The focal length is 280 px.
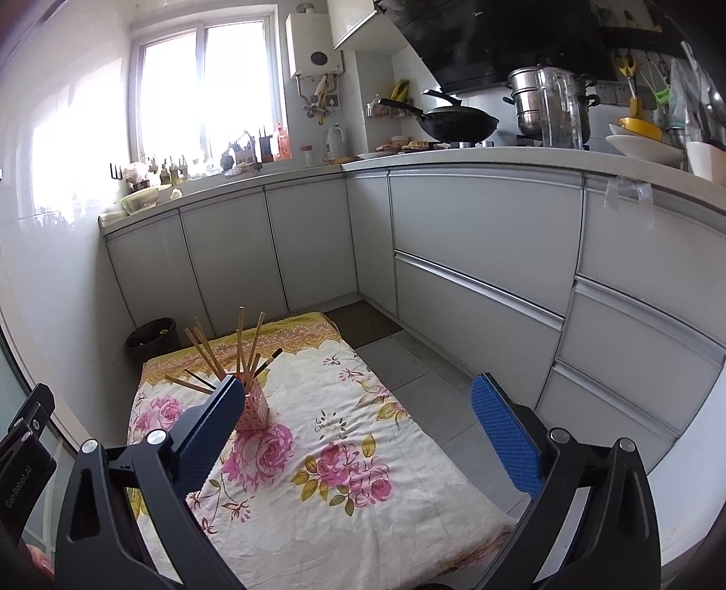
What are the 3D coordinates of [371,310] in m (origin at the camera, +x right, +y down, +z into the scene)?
(0.073, 0.056, 1.519)

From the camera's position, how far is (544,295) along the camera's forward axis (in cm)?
55.1

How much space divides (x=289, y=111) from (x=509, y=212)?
1576mm

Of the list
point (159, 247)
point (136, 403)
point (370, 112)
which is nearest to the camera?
point (136, 403)

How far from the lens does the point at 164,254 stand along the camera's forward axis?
1009 millimetres

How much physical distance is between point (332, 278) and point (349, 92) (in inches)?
47.77

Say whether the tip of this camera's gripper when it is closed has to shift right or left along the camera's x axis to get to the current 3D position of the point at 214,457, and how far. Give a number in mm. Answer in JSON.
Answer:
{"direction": "left", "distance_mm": 51}

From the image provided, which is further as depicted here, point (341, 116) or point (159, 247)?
point (341, 116)

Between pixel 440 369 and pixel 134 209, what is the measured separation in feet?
5.233

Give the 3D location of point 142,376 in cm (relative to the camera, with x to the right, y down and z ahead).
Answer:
(-62.7, 22.0, 61.4)

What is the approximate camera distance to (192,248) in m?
1.066

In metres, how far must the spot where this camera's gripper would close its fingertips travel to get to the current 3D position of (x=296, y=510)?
0.351

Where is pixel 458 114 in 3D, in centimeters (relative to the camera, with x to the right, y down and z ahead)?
(35.3, -65.8, 78.9)

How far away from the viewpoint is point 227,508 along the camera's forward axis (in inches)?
12.51

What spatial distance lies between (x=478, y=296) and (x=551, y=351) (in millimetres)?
273

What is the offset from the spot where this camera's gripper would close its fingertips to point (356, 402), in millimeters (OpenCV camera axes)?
(-4, 165, 401)

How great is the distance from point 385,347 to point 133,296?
1193mm

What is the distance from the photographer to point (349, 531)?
0.289 metres

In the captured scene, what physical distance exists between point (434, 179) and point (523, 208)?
1.047ft

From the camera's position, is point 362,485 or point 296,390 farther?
point 296,390

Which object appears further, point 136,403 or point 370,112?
point 370,112

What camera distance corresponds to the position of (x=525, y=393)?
66.7cm

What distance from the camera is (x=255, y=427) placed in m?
0.477

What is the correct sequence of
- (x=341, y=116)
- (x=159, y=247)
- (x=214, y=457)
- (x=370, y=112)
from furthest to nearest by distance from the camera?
(x=341, y=116) > (x=370, y=112) > (x=159, y=247) > (x=214, y=457)

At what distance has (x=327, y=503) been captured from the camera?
33.4cm

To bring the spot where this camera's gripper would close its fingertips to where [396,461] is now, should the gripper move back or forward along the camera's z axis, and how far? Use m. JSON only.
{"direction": "forward", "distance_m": 0.263}

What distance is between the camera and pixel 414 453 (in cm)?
40.2
